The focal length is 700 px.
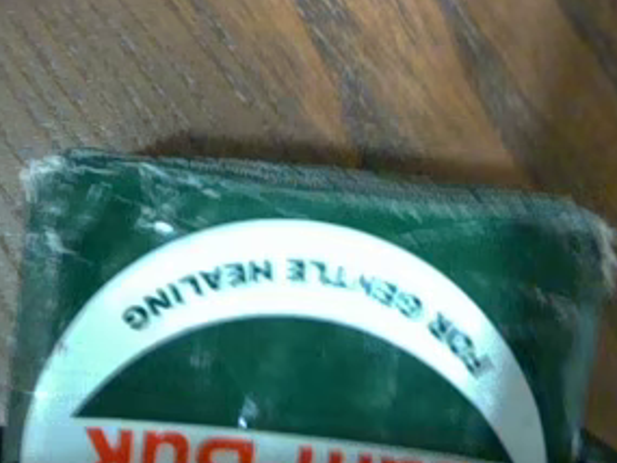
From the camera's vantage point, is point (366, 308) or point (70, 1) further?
point (70, 1)

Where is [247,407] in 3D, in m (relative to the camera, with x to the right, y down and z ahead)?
(-0.006, 0.018, 0.073)

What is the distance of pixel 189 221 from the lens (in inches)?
2.88

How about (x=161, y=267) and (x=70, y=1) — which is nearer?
(x=161, y=267)

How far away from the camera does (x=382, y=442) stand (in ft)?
0.243

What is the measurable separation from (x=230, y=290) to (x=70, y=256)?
17 mm

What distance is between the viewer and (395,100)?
0.098 m

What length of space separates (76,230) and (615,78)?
0.075 metres

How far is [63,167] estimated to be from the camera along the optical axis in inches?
2.93

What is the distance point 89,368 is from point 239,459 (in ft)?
0.060

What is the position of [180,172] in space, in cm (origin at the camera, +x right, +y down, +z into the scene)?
(-1.4, -0.6, 7.4)

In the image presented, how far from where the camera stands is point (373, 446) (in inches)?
2.91

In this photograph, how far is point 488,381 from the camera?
7.5cm

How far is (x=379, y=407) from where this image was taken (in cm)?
7.4

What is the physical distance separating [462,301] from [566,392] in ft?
0.050

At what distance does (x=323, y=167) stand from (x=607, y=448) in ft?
0.158

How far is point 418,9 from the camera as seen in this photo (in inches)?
3.86

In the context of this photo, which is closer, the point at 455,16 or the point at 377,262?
the point at 377,262

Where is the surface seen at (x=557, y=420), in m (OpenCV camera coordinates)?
(0.026, 0.020, 0.077)

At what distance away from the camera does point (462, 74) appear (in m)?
0.099
